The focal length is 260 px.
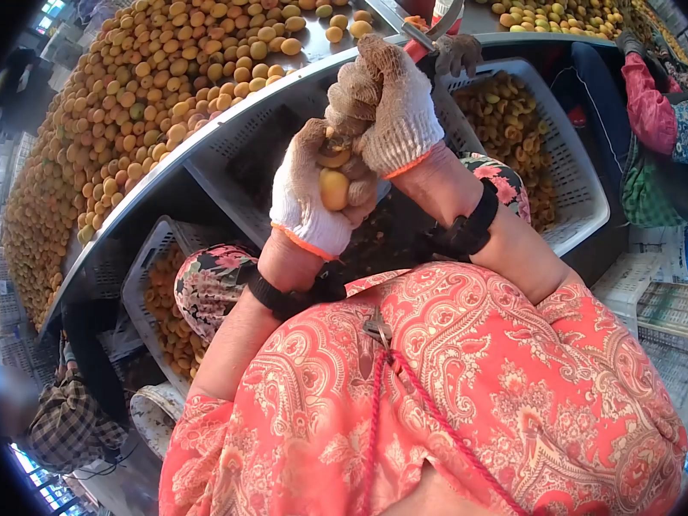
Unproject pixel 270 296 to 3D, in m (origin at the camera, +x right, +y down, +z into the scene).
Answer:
(-0.066, 0.035, 0.228)

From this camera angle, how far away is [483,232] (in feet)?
0.67

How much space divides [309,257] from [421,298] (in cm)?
10.4

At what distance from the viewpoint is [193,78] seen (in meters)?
0.44

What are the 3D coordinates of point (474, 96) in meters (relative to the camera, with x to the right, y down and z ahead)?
(0.359, -0.453, 0.569)

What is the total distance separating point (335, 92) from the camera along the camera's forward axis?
0.633ft

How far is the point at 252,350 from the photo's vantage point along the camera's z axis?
0.740 ft

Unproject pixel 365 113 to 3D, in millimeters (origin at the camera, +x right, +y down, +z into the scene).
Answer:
(16, -118, 193)

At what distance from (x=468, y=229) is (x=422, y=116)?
0.10 m

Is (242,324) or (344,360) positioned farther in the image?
(242,324)

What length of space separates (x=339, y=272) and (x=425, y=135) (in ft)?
2.05

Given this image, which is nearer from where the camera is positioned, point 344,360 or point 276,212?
point 344,360

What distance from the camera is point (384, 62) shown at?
15.6 centimetres

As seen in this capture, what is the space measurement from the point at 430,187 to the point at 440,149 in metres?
0.03

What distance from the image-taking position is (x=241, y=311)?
237mm

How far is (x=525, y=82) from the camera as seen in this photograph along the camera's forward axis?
50.5 centimetres

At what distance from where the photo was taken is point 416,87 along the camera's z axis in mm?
161

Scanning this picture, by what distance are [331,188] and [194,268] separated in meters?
0.27

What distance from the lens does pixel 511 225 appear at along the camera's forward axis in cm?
19.8

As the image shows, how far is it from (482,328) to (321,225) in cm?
15.0
